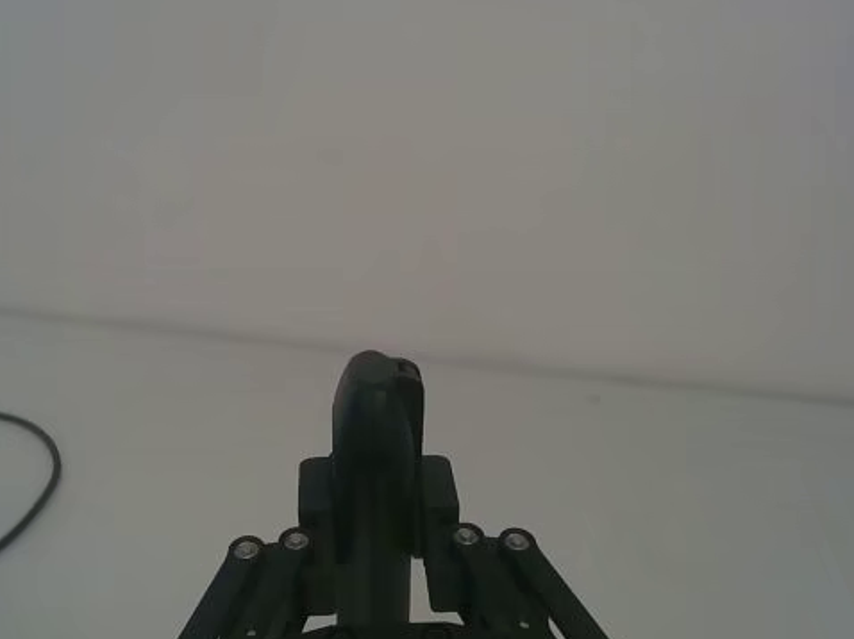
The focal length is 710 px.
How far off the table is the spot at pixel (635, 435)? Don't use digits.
Zero centimetres.
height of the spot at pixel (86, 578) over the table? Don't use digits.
Zero centimetres.
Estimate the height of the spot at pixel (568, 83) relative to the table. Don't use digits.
Twenty-three centimetres.
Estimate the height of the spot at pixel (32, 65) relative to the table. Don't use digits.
Twenty-three centimetres.
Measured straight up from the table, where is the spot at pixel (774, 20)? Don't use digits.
Twenty-seven centimetres.
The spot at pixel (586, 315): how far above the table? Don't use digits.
Five centimetres.
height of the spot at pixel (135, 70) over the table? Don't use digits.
Twenty-three centimetres.
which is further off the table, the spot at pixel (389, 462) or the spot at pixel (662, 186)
The spot at pixel (389, 462).
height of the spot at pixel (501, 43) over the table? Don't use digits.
Twenty-five centimetres.
